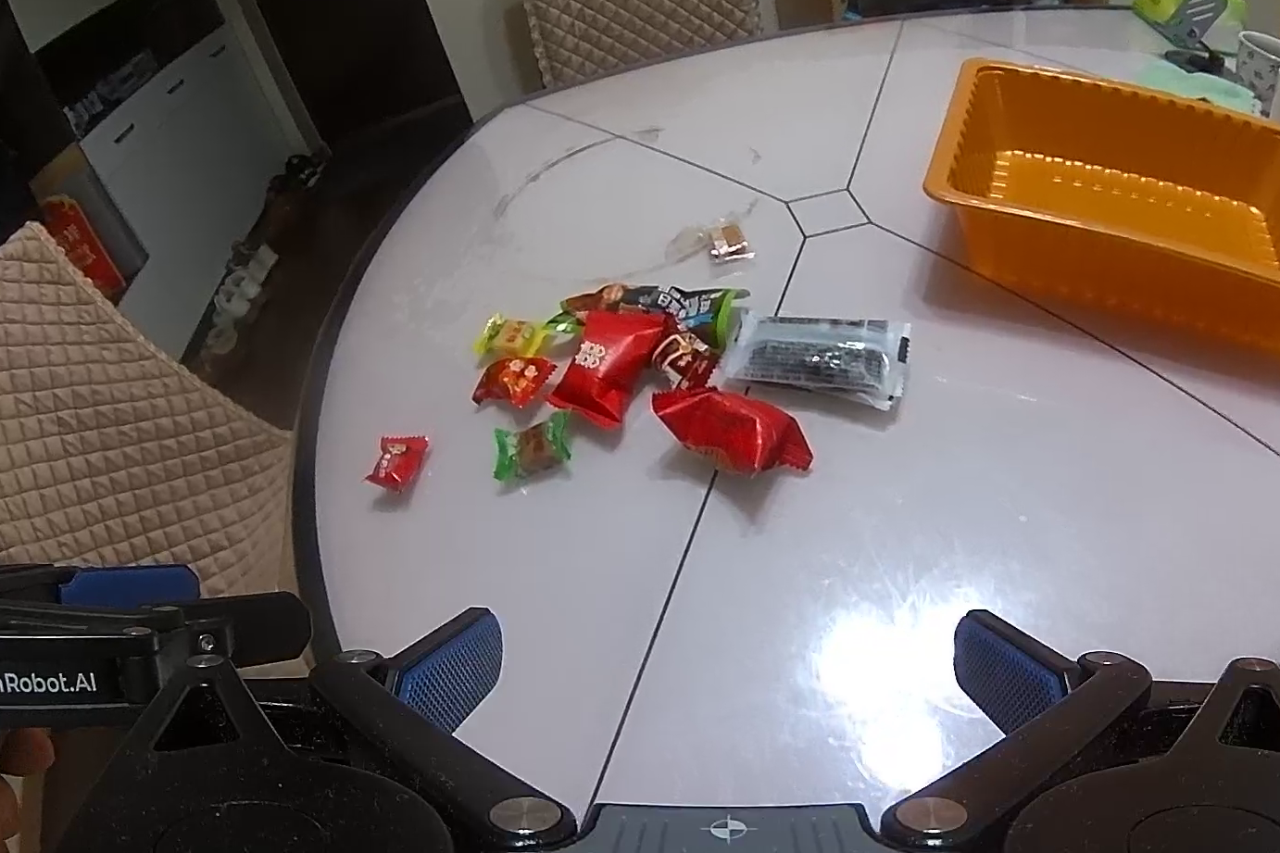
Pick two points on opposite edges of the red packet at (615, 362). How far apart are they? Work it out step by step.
Real size ≈ 3.5 cm
Edges: (579, 346), (640, 374)
Apparent size = √((640 - 579)² + (374 - 346)²) = 67 px
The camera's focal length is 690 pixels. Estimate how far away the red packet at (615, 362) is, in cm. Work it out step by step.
Distance = focal length · real size / apparent size = 690 · 3.5 / 67 = 36.0 cm
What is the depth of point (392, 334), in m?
0.440
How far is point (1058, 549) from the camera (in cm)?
27.2
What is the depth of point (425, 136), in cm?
242.2
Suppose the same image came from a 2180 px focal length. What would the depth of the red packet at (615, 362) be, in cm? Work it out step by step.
Distance = focal length · real size / apparent size = 2180 · 3.5 / 67 = 113.9 cm
